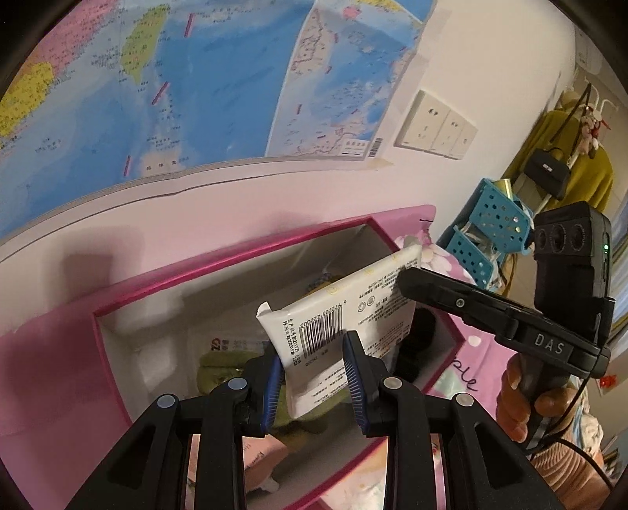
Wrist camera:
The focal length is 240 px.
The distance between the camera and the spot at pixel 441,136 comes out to 29 cm.
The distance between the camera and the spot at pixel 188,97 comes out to 11 cm.
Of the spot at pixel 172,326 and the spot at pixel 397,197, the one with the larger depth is the spot at pixel 397,197.
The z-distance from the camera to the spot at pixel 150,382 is 18 cm.
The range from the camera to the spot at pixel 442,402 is 7 cm.
